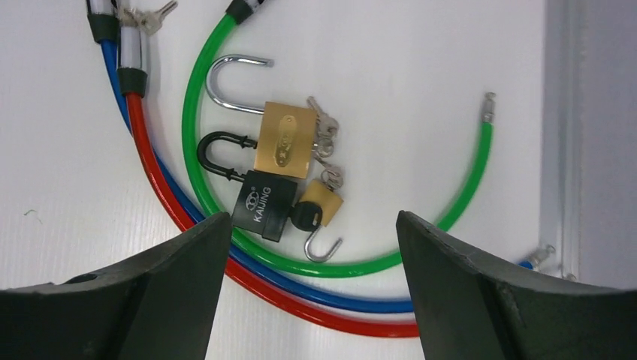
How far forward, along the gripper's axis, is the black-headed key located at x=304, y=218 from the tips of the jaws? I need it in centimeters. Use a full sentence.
The gripper's remaining advance to be level with the black-headed key located at x=304, y=218 is 7.8 centimeters.
